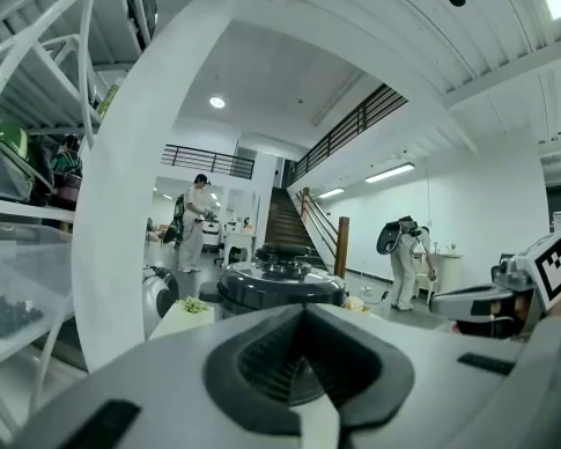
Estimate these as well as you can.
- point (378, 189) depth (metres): 3.8
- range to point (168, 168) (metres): 5.5
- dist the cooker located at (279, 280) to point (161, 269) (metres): 1.4
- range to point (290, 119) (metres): 6.4
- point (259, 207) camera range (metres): 2.8
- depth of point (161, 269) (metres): 1.2
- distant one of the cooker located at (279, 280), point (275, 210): point (275, 210)
